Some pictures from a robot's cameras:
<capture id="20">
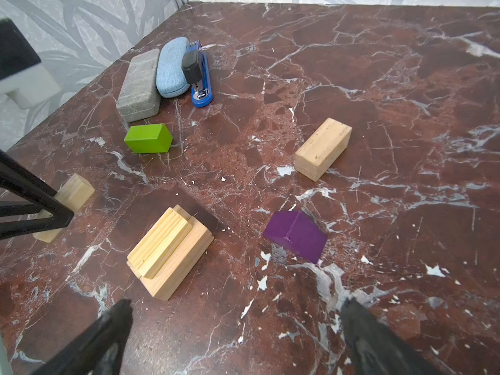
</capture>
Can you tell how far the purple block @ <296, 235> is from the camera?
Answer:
approx. 0.196 m
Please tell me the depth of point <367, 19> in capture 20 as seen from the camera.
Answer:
approx. 0.385 m
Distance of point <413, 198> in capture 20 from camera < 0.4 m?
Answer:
yep
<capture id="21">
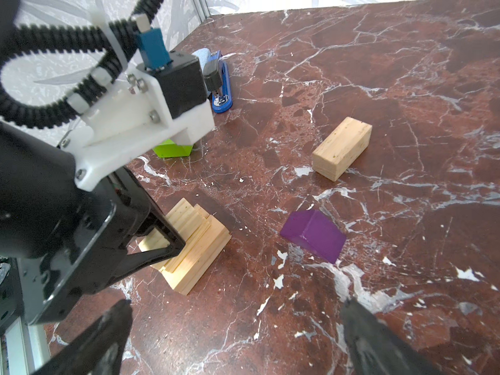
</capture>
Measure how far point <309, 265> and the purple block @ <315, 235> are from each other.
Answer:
approx. 0.031 m
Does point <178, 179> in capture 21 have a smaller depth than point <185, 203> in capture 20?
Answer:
nope
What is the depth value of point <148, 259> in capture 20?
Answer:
approx. 0.189 m
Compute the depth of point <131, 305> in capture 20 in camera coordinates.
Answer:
approx. 0.213 m
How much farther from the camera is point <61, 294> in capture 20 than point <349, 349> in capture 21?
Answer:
0.142 m
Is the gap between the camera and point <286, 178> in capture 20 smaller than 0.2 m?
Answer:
nope
